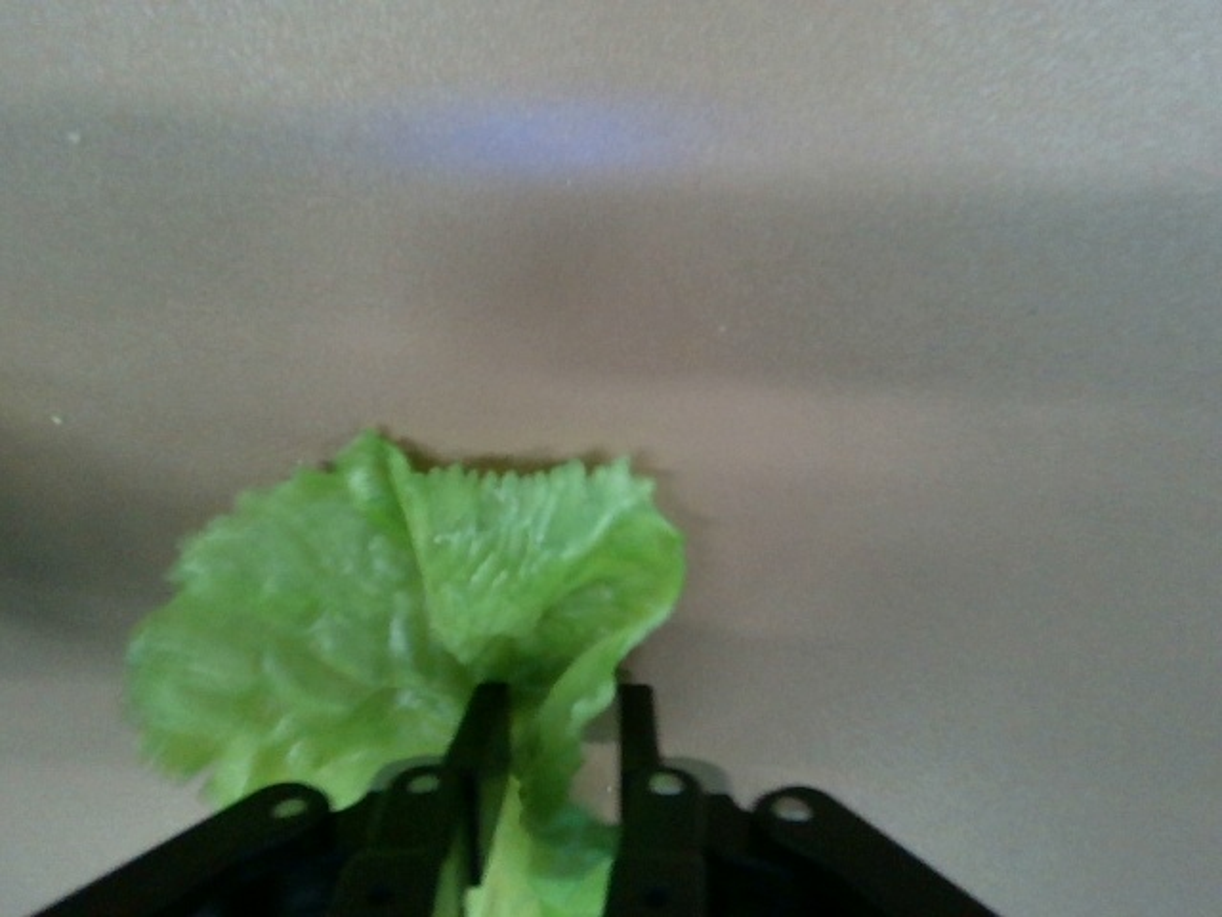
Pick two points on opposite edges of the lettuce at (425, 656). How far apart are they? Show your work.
Physical size ~ 8.0 cm
Edge pixels: (175, 594), (609, 702)
Size in the image = sqrt((609 - 175)**2 + (702 - 594)**2) = 447 px
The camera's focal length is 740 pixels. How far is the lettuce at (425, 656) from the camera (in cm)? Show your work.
Distance from the camera = focal length * physical size / size in the image = 740 * 8.0 / 447 = 13.2 cm
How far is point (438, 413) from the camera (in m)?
0.13
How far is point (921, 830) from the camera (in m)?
0.17
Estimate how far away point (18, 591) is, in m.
0.15
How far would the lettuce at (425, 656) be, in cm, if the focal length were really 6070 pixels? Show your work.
Distance from the camera = focal length * physical size / size in the image = 6070 * 8.0 / 447 = 108.6 cm
